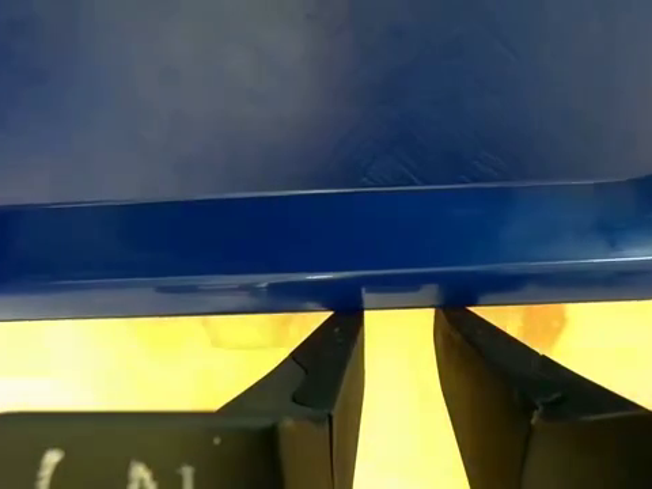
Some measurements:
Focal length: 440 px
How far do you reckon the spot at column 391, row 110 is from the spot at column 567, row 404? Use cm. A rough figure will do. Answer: 8
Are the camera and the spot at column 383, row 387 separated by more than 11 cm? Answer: yes
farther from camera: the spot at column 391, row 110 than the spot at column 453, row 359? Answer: yes
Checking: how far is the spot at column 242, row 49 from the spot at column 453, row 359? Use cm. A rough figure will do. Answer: 9
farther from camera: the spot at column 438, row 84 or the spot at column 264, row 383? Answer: spot at column 438, row 84
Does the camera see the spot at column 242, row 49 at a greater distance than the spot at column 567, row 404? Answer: yes
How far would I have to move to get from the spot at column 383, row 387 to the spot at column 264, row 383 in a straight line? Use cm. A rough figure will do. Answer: 8
